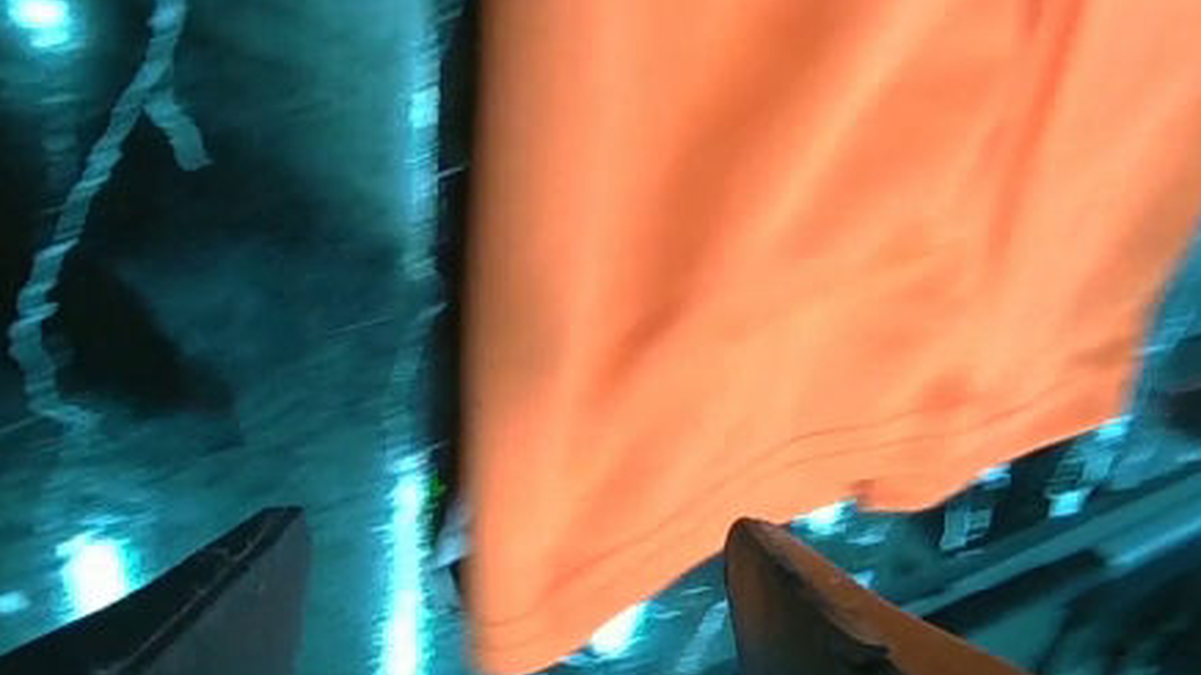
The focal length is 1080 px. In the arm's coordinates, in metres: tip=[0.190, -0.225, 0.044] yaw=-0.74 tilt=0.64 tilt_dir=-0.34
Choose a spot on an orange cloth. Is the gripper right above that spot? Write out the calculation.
Orange cloth: at (891, 31)
Spot straight below the gripper: (394, 414)
Error right in the image ≈ 0.085 m
Error up in the image ≈ 0.051 m
Image right, in the arm's axes = (cos(yaw), sin(yaw)) = (cos(-0.74), sin(-0.74)) = (0.738, -0.674)
Image up, in the arm's axes = (-sin(yaw), cos(yaw)) = (0.674, 0.738)
Move = error right * image right + error up * image up = 0.085 * (0.738, -0.674) + 0.051 * (0.674, 0.738) = (0.097, -0.020) m
New position = tip + move = (0.190, -0.225) + (0.097, -0.020) = (0.287, -0.245) m
Length of the move = sqrt(0.097^2 + (-0.020)^2) = 0.099 m
Lined up (within 0.02 m)? 0.099 >= 0.02, so no
